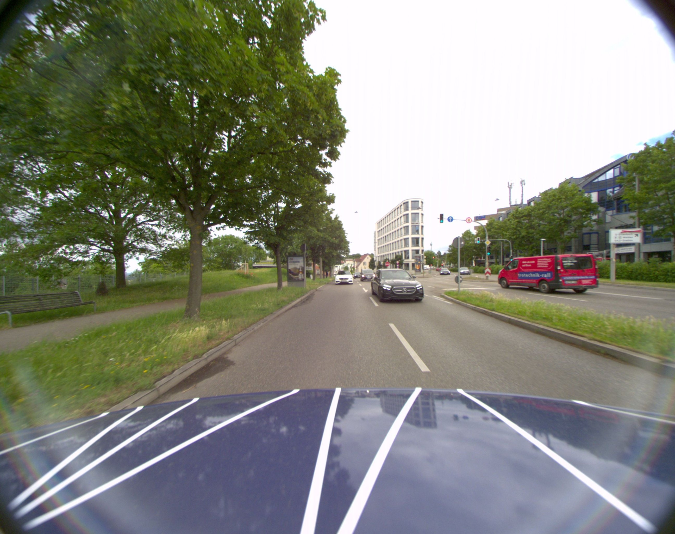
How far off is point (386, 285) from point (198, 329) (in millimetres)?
8381

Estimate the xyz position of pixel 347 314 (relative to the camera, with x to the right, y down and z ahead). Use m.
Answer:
(0.36, 1.79, 9.54)

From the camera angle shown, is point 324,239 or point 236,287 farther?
point 324,239

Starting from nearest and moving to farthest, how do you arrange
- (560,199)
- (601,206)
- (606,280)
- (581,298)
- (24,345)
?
1. (24,345)
2. (606,280)
3. (581,298)
4. (560,199)
5. (601,206)

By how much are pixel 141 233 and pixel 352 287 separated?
1705 centimetres

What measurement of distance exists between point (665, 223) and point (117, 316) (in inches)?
1606

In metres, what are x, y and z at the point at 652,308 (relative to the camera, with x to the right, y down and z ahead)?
(11.78, 1.44, 8.89)

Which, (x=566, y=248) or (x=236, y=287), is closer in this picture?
(x=236, y=287)

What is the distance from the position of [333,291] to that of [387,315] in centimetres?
889

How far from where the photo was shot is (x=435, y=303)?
11.9 m

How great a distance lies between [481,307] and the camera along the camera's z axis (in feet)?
29.5

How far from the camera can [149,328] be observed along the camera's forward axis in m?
6.13

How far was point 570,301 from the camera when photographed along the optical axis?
10.9 meters

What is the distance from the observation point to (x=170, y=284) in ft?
51.6

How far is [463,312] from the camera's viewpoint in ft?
29.5

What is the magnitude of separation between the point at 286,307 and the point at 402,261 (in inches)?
2346

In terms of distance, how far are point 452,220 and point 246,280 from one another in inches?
811

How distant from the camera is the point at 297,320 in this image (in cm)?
776

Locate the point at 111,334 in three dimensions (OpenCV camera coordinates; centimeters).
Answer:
(-509, 144, 531)

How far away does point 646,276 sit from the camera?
1794 centimetres

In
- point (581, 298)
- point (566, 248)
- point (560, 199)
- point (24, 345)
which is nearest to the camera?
point (24, 345)

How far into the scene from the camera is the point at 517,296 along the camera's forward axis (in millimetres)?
13041

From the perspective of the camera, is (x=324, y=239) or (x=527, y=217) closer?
(x=324, y=239)
